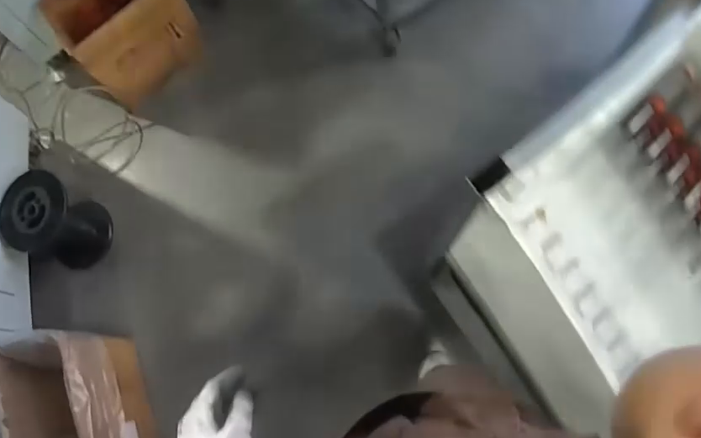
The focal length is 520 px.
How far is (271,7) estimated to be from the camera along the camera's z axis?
1.645 metres

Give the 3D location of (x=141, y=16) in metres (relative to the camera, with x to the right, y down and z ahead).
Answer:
(-0.578, -0.565, 1.289)

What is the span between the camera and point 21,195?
1228mm

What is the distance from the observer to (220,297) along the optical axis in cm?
133.9

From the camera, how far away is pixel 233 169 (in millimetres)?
1452

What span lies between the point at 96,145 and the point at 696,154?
1.680m

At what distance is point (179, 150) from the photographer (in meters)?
1.510

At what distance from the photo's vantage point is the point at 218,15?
1681 mm

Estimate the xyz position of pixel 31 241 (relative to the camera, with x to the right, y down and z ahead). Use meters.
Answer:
(-0.828, 0.080, 1.178)

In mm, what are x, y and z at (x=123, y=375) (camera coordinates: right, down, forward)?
(-564, 417, 1197)

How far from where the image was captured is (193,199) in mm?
1446

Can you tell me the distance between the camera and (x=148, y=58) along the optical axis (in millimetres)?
1487

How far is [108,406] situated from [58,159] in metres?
0.914

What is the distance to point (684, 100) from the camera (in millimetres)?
829
